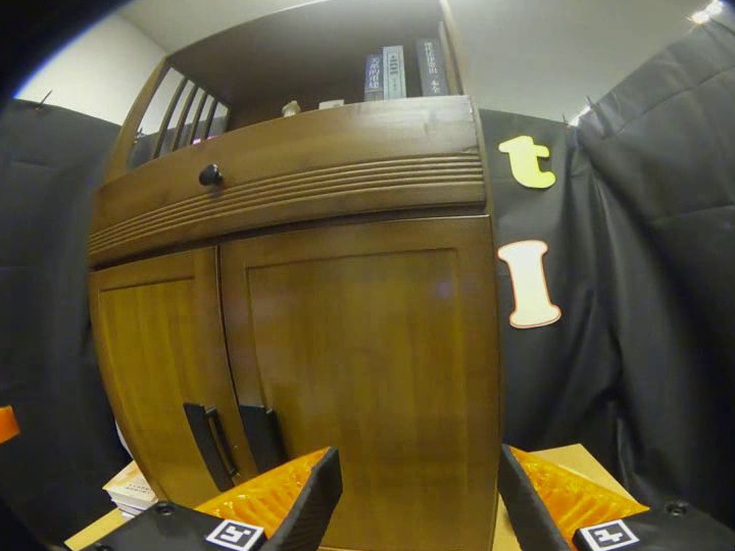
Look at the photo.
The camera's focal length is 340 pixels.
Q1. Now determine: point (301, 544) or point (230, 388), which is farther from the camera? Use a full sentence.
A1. Of point (301, 544) and point (230, 388), the camera is farther from point (230, 388).

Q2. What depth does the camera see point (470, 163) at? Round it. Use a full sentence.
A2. The range from the camera to point (470, 163) is 30 cm.

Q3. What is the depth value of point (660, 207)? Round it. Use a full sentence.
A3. Point (660, 207) is at a depth of 63 cm.

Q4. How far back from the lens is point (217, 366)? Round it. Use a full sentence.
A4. In this image, the depth of point (217, 366) is roughly 35 cm.

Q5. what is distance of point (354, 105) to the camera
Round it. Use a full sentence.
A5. From the look of it, point (354, 105) is 34 cm from the camera.

